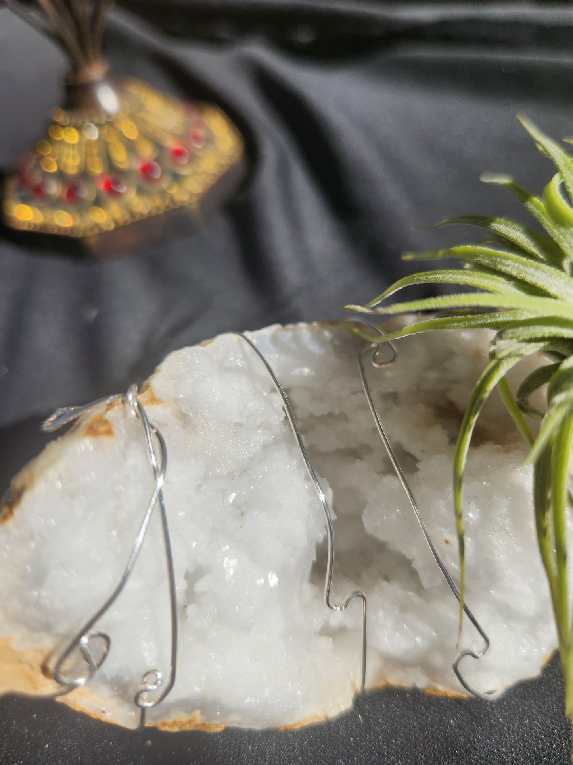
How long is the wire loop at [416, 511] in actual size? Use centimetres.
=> 6.4
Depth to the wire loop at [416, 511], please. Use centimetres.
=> 14.4
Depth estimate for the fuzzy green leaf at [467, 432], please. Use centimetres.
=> 12.9
